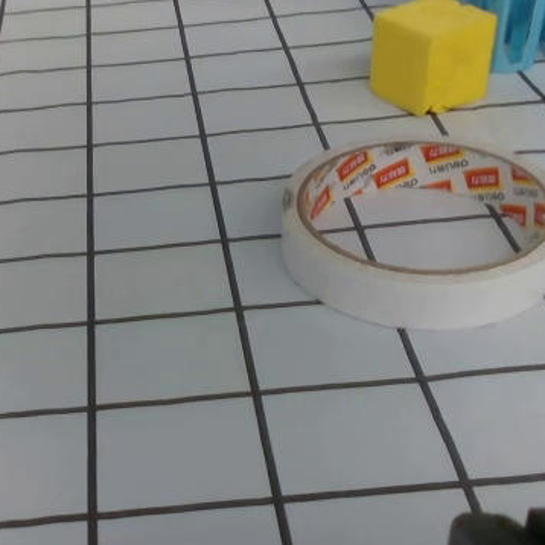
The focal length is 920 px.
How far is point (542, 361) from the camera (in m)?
0.273
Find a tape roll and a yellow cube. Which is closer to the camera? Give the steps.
Tape roll: pixel (378, 293), depth ≈ 28.5 cm
Yellow cube: pixel (431, 41), depth ≈ 37.0 cm
Compare the depths: 28.5 < 37.0
Answer: tape roll
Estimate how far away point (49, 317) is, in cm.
30.8
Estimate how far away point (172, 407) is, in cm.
27.0
